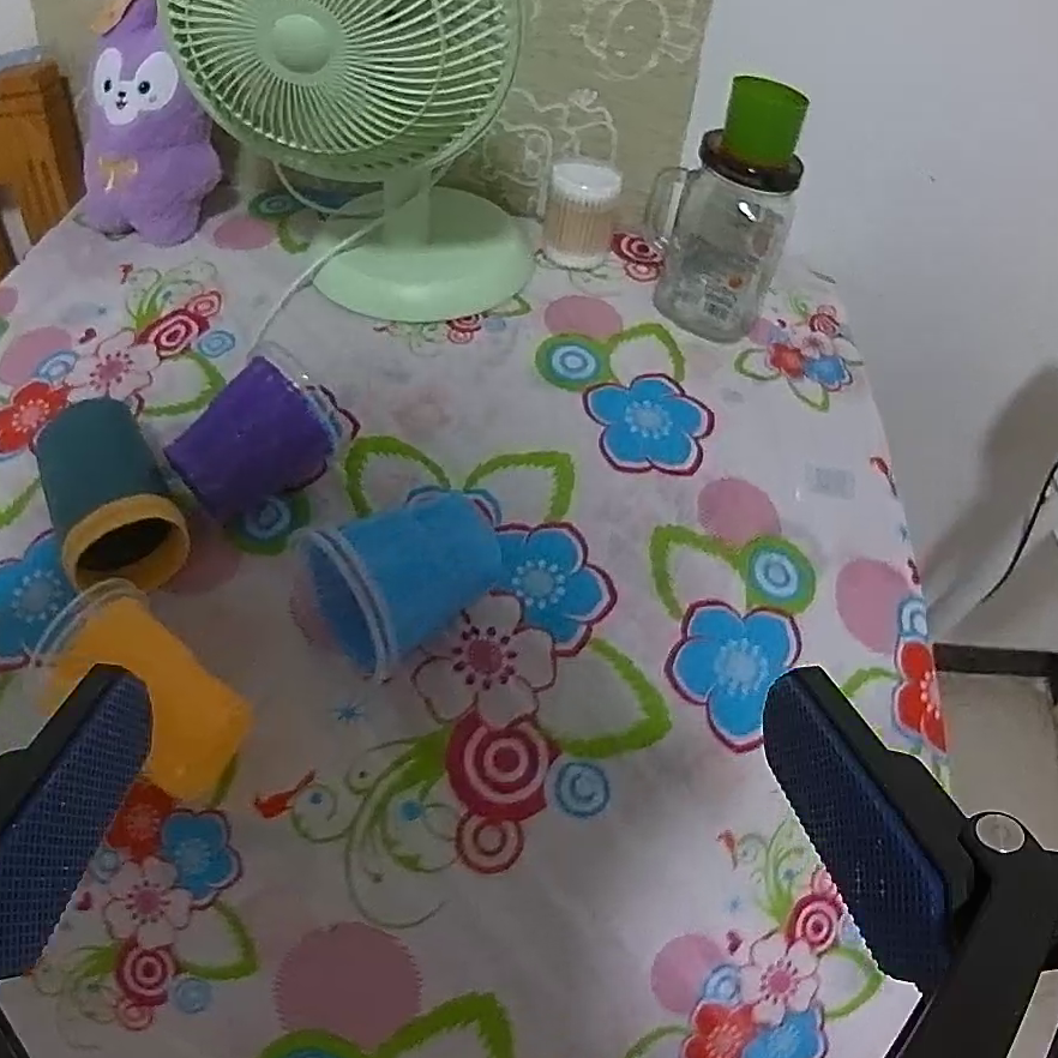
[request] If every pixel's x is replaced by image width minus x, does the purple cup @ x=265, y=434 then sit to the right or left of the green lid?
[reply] right
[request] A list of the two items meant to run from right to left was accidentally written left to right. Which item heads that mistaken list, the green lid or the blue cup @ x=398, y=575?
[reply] the blue cup
